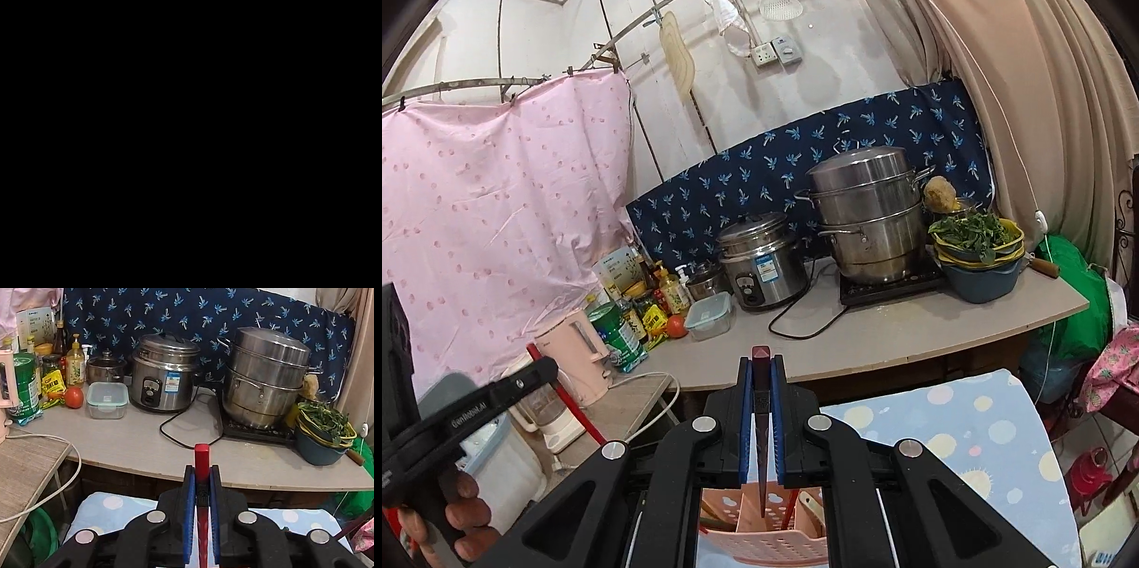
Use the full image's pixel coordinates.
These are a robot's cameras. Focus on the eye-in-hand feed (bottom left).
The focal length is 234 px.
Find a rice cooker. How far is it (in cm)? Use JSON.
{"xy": [164, 377], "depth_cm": 78.4}
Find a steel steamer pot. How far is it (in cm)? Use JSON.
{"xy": [266, 377], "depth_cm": 71.2}
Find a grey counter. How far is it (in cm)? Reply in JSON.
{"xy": [133, 438], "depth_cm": 69.1}
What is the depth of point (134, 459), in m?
0.608
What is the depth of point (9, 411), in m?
0.564
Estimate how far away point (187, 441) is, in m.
0.736
